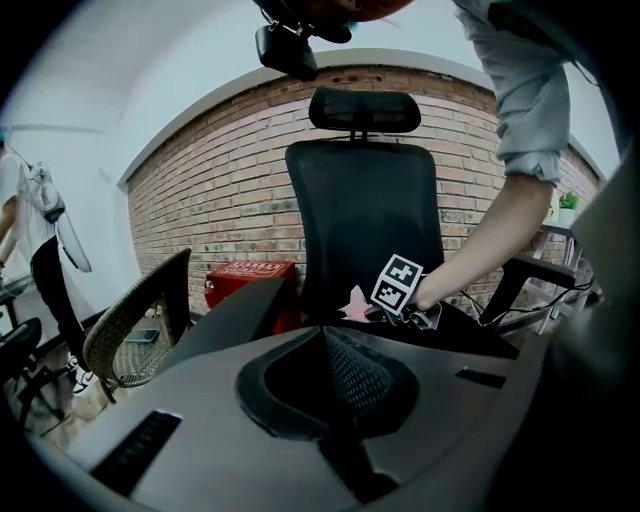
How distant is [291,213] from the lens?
25.17 inches

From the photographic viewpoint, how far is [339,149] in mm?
440

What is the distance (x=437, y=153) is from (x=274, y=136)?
0.707 metres

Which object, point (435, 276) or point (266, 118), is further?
point (266, 118)

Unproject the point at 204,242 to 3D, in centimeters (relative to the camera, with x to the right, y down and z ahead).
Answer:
(-67.5, -5.9, 78.1)

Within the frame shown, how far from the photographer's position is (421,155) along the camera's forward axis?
16.73 inches

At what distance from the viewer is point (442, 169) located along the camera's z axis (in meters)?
0.470

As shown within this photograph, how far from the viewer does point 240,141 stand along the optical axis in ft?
1.975

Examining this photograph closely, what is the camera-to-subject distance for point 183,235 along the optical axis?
2.671ft

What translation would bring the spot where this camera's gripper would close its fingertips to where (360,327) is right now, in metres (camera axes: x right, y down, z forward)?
(0.115, 0.161, 0.287)

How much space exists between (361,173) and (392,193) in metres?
0.114

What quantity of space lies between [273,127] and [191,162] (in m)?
0.582

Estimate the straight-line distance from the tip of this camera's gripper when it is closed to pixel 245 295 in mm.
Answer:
144

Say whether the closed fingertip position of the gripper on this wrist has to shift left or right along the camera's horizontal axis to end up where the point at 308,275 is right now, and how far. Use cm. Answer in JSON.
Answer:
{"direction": "left", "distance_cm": 3.3}

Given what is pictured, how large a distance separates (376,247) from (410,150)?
39.2 centimetres

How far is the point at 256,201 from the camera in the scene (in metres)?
0.658

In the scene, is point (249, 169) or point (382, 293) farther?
point (249, 169)

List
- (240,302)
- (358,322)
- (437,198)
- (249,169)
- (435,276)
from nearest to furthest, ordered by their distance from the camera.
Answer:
(240,302) < (435,276) < (358,322) < (437,198) < (249,169)

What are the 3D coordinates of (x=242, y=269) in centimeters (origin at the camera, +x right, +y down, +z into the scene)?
(-32.7, 7.5, 61.9)

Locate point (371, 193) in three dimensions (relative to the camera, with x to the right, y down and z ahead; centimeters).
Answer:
(16.3, -17.8, 42.4)

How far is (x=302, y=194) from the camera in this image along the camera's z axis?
423 mm

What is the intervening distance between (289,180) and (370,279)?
1.674ft

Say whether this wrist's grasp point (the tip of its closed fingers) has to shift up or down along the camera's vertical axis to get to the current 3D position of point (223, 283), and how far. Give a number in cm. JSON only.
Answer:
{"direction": "down", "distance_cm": 7.6}

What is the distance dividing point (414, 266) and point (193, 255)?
1.150 m

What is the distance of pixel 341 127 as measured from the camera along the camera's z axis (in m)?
0.394

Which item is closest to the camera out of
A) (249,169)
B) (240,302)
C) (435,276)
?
(240,302)

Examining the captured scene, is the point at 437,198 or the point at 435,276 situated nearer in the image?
the point at 435,276
